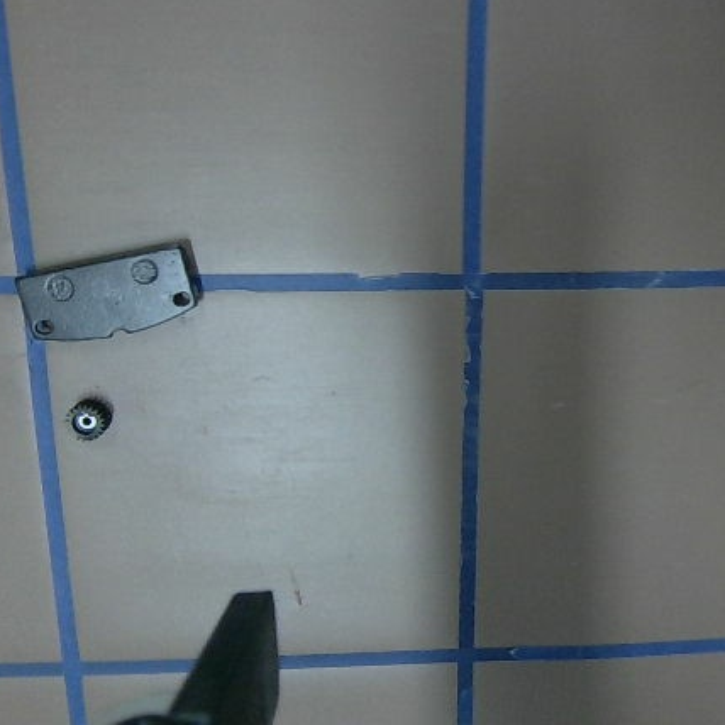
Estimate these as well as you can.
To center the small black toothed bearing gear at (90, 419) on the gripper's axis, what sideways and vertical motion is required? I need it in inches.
8.4 to the left and 1.1 down
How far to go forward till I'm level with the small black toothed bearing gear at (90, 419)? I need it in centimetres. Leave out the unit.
27.0
